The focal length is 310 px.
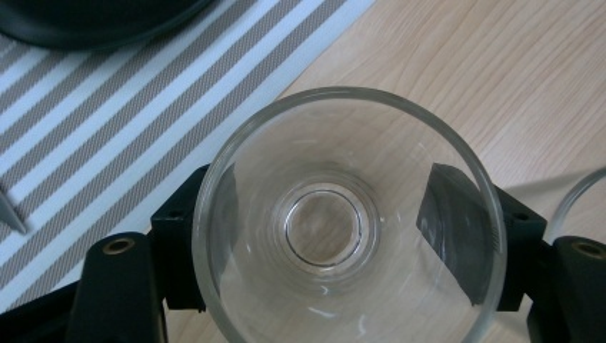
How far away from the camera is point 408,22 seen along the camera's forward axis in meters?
0.206

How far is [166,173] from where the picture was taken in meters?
0.195

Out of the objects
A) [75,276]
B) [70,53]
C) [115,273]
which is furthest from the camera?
[70,53]

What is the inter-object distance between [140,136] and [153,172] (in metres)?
0.025

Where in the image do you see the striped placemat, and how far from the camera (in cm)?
(107,136), 20.0 cm

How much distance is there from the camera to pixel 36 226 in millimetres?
192

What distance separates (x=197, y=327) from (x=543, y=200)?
0.722ft

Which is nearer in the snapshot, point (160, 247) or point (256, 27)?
point (160, 247)

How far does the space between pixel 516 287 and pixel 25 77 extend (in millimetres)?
288

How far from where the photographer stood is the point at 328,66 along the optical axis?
0.203 m

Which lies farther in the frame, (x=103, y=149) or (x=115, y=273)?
(x=103, y=149)

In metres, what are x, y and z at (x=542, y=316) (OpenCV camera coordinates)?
(0.052, 0.031, 0.067)

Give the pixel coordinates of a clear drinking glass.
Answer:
(346, 215)

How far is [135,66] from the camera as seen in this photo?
20.6 cm

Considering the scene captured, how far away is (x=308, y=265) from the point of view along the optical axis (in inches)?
6.47

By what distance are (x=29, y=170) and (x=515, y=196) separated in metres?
0.305

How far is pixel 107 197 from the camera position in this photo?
19.4cm

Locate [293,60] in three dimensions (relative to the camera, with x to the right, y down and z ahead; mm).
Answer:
(-6, -73, 204)

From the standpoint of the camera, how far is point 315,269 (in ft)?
0.536
